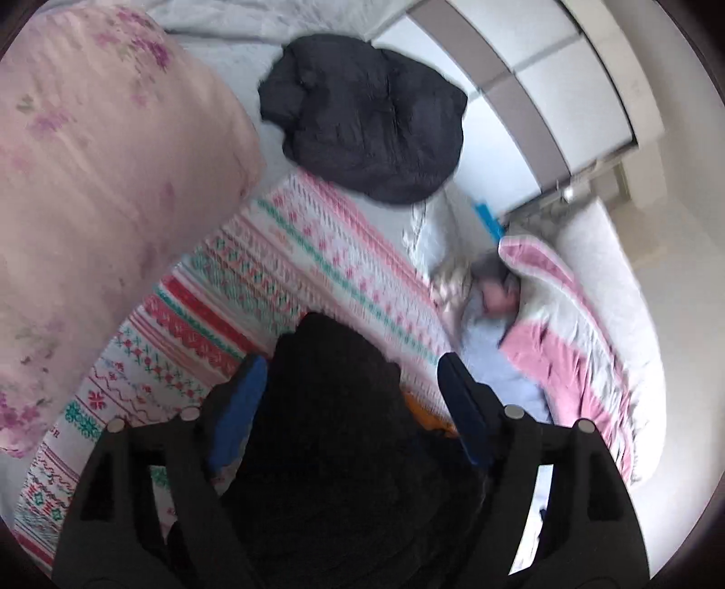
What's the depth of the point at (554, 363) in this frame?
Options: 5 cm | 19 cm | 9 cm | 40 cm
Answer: 40 cm
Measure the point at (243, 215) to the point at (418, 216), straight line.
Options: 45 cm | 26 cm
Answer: 45 cm
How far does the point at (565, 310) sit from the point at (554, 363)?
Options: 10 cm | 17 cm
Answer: 10 cm
